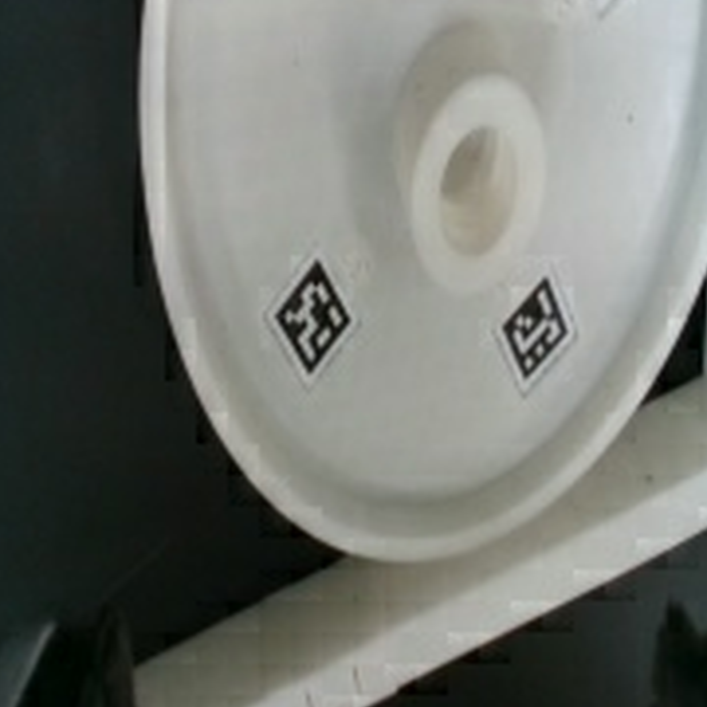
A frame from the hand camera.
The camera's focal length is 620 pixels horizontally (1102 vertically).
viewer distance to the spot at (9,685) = 7.4 cm
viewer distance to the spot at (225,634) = 27.1 cm
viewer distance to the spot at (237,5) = 18.8 cm
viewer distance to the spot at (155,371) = 23.1 cm
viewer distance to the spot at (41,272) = 21.2 cm
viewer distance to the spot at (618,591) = 31.0 cm
